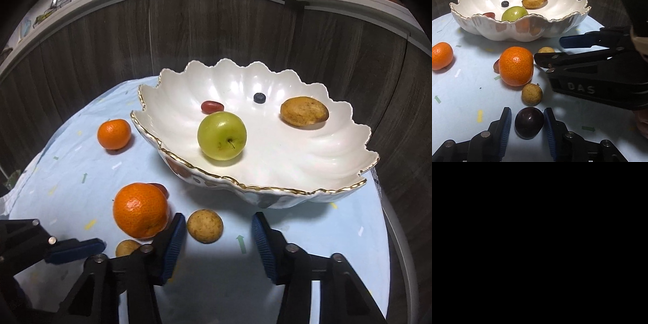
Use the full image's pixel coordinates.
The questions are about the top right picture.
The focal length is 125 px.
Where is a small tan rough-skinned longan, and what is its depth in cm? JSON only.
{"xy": [532, 94], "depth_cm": 12.3}
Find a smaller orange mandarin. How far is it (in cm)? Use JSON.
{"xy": [439, 55], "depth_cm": 14.1}
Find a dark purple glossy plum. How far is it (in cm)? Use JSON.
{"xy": [529, 122], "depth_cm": 10.0}
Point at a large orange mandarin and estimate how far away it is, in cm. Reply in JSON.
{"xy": [516, 66], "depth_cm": 12.4}
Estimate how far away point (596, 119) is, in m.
0.12
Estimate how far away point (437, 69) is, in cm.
16.1
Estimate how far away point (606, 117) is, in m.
0.12
